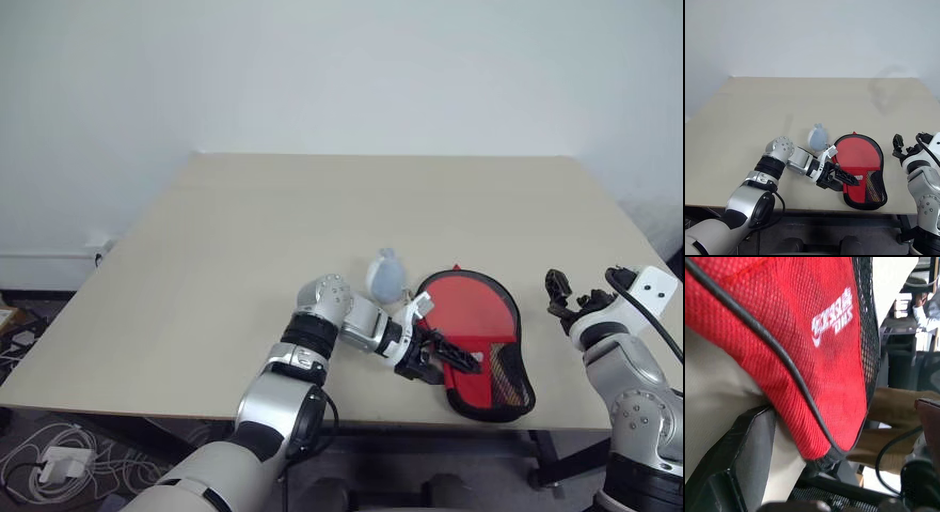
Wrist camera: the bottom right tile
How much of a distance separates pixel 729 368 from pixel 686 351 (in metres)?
0.017

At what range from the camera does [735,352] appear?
0.213 ft

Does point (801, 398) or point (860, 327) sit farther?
point (860, 327)

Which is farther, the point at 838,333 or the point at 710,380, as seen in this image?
the point at 838,333

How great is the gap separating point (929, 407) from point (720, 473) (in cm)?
8.4

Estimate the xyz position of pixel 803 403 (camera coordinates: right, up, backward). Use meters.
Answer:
(-0.003, -0.007, -0.084)

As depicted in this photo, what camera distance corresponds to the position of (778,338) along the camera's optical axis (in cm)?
7.3

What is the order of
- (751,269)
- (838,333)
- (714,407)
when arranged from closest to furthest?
(751,269) → (714,407) → (838,333)

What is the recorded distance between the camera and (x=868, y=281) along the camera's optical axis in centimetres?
17.3

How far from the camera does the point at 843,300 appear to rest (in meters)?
0.122

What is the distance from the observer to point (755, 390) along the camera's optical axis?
97 mm

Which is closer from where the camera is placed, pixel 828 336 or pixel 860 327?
pixel 828 336

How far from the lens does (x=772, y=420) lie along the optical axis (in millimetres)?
88

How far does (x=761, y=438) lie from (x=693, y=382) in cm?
3.0

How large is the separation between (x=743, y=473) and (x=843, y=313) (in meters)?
0.096

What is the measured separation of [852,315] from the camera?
13.9cm

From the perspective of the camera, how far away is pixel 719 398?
0.088m

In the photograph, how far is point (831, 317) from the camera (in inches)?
4.43

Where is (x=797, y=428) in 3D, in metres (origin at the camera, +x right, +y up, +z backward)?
(-0.006, -0.018, -0.089)

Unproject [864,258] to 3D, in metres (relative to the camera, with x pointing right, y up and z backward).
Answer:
(0.039, 0.093, -0.161)

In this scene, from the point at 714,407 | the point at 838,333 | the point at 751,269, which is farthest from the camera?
the point at 838,333

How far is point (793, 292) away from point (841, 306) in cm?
4.9

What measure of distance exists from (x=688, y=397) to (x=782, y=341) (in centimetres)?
3.8
